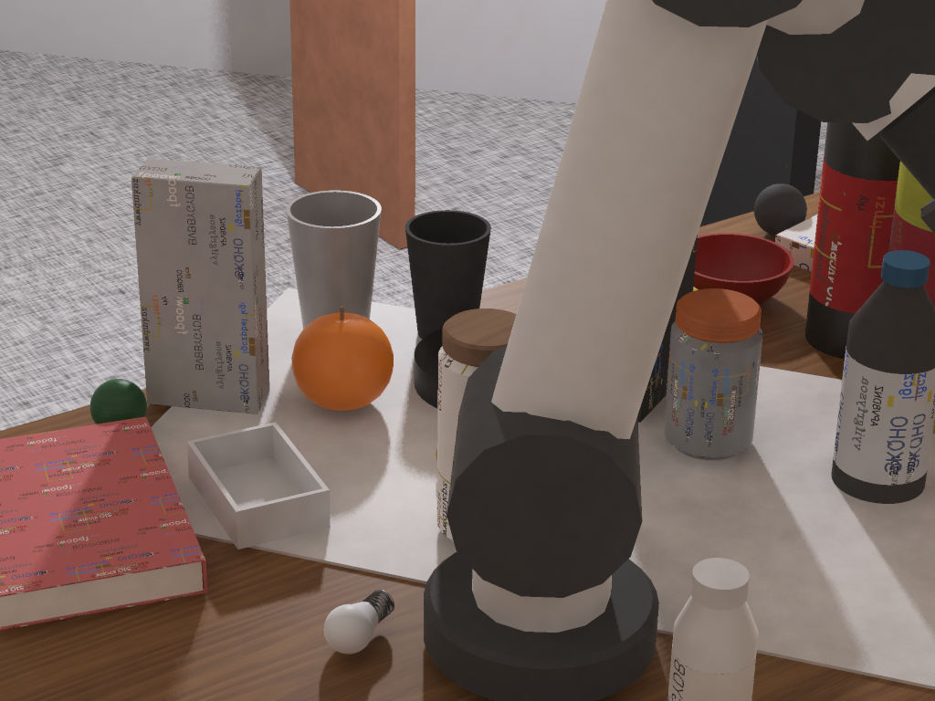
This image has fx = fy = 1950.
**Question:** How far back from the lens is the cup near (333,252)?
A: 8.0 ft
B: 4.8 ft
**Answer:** B: 4.8 ft

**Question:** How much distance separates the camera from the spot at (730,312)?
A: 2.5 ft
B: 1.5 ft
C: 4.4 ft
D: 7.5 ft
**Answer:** C: 4.4 ft

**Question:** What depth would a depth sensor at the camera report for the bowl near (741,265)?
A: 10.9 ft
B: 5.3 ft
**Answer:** B: 5.3 ft

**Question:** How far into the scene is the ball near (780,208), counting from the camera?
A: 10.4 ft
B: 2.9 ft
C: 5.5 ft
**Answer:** C: 5.5 ft

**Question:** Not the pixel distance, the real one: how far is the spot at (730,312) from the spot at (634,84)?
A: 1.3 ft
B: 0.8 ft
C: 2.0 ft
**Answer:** A: 1.3 ft

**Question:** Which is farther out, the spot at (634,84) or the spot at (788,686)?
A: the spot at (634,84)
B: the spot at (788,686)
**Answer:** B: the spot at (788,686)

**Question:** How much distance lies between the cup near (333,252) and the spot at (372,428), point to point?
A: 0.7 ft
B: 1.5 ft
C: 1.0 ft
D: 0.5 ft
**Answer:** D: 0.5 ft

